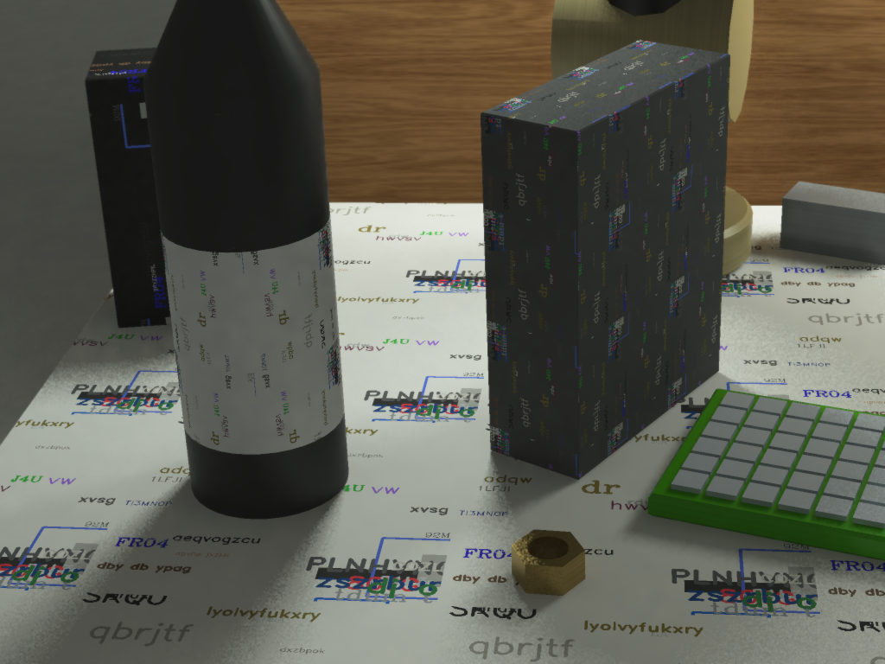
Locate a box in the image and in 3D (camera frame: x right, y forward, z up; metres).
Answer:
(603, 251), at (0.085, 0.883, 0.043)

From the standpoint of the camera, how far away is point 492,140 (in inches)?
34.24

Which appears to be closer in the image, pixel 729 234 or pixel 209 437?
pixel 209 437

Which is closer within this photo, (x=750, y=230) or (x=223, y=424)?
(x=223, y=424)

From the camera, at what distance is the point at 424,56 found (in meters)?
1.58

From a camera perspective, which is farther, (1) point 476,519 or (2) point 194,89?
(1) point 476,519

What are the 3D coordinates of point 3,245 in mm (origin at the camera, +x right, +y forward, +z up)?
(-860, 3282, 170)

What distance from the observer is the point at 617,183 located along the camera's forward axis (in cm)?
87.8

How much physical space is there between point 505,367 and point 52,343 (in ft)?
6.78

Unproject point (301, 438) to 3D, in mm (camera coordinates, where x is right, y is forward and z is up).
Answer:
(-75, 884, -56)

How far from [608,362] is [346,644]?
0.23m

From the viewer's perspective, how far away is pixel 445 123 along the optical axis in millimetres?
1610

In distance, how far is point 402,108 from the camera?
1609 millimetres

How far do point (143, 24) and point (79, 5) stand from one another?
335mm

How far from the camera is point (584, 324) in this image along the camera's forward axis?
88.5cm

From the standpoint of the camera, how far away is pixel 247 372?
859 millimetres

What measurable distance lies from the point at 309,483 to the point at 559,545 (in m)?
0.14

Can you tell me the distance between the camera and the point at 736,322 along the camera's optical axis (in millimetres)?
1094
